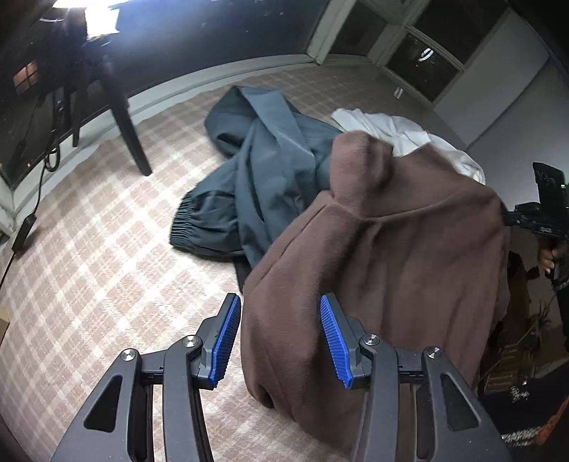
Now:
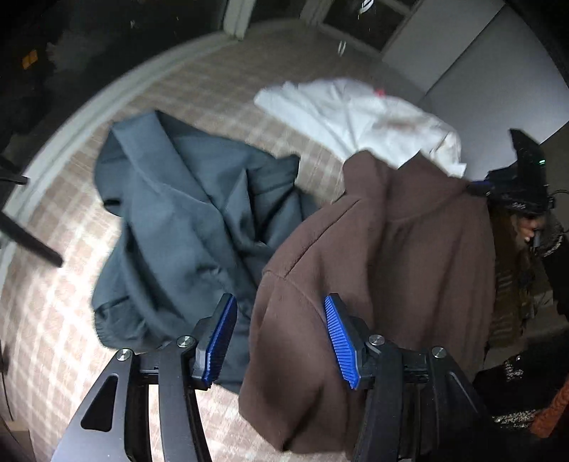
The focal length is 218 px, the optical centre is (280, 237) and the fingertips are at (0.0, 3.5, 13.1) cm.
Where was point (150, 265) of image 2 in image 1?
[254, 180]
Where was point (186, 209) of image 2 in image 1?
[290, 151]
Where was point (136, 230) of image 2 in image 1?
[255, 153]
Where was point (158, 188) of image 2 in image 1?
[275, 133]
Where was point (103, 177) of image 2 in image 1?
[217, 121]
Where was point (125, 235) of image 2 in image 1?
[245, 153]
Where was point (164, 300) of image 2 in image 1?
[258, 207]
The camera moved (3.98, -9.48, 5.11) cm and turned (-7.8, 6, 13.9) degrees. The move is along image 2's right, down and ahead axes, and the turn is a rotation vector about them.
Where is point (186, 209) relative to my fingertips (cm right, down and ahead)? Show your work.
Same point in image 1: (290, 151)
Lens distortion: too large to triangulate
Estimated depth ≈ 13.2 cm
Right of the camera ≈ -6.1 cm
Down from the camera ≈ -1.9 cm
From the fingertips = (right, down, depth) - fingertips = (-6.1, -1.9, 13.2) - (0.0, 3.5, 13.1) = (-6.1, -5.4, 0.1) cm
Between the fingers? no
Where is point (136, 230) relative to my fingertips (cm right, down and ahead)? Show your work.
Same point in image 1: (255, 153)
Lens distortion: too large to triangulate
Estimated depth ≈ 13.6 cm
Right of the camera ≈ -10.7 cm
Down from the camera ≈ -0.6 cm
From the fingertips = (right, down, depth) - fingertips = (-10.7, -0.6, 13.6) - (0.0, 3.5, 13.1) = (-10.7, -4.1, 0.5) cm
Between the fingers? no
